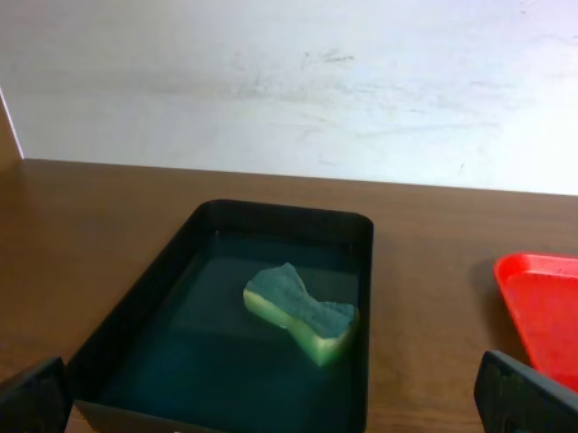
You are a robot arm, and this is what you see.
[request] which way to nudge the arm for the black tray at (189, 375), left or right
[reply] left
[request] How far do I need to slide sideways to line up with the green sponge? [cm]
[reply] right by 3 cm
[request] Report the distance the green sponge lies ahead of the fingertips along the gripper's heading. [cm]
[reply] 18 cm
